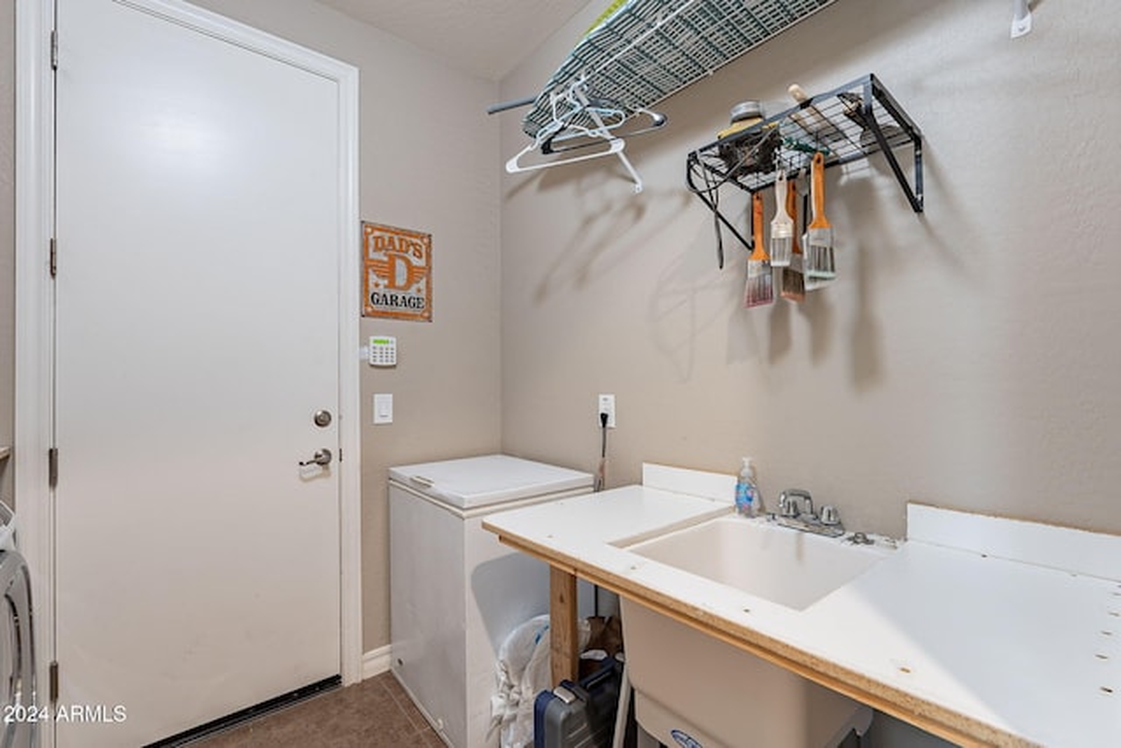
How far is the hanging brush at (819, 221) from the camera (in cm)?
118.5
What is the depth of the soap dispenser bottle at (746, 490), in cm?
142.9
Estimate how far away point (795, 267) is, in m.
1.302
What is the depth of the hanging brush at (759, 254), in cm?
132.4
